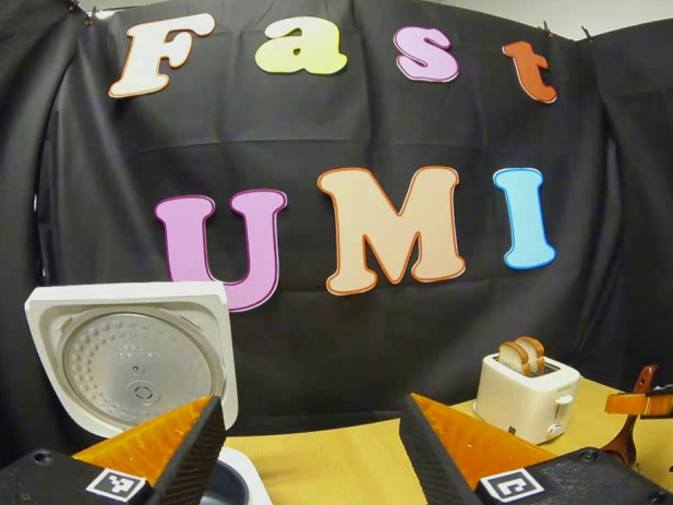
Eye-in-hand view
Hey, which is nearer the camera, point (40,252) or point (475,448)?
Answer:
point (475,448)
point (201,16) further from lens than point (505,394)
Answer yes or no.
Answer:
yes
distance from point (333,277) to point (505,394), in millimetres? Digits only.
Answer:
440
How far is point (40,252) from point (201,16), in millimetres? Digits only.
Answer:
816
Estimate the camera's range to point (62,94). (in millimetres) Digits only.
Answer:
590
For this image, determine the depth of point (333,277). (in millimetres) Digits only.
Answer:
729
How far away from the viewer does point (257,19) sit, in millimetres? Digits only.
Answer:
723
